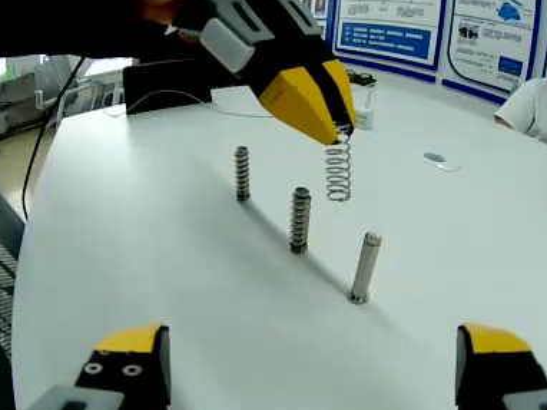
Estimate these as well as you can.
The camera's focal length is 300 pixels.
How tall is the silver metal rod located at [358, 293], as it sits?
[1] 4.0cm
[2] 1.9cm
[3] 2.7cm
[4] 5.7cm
[4]
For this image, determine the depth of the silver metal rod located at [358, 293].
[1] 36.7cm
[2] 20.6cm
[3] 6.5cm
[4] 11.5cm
[2]
